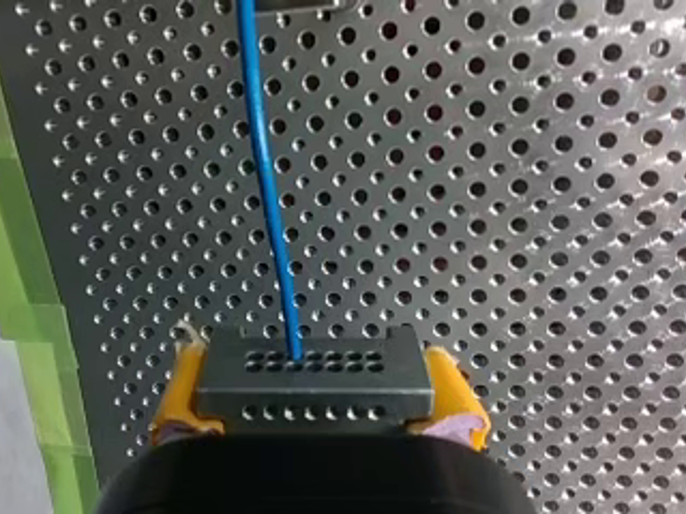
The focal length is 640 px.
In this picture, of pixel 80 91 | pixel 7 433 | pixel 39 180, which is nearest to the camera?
pixel 80 91

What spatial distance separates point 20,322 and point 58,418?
7.4 centimetres

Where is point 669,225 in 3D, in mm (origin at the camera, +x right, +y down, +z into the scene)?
(161, -15, 331)

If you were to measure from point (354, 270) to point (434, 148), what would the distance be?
0.079m

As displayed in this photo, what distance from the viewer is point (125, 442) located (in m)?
0.430

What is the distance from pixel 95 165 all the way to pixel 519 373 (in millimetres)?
268

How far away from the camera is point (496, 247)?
34.9 cm

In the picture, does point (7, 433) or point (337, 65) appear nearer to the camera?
point (337, 65)

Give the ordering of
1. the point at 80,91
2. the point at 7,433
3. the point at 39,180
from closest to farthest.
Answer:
the point at 80,91
the point at 39,180
the point at 7,433

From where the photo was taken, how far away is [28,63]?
34.4 cm

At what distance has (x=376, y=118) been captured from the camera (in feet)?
1.085

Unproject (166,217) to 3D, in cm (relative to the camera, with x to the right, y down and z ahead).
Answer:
(-10.1, -2.3, 36.5)

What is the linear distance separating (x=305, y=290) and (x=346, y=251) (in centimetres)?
3.3

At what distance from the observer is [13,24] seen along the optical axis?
0.338m

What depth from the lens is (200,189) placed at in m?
0.360

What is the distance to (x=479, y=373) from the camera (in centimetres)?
37.5

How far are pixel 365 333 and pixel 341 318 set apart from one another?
1.7 centimetres

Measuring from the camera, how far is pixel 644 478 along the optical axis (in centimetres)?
38.5

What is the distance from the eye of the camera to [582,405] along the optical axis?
37.4 cm

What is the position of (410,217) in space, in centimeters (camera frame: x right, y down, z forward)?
(3.6, -2.1, 34.7)

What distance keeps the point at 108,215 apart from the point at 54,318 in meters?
0.085

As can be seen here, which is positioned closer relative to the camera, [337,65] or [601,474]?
[337,65]

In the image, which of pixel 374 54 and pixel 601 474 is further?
pixel 601 474
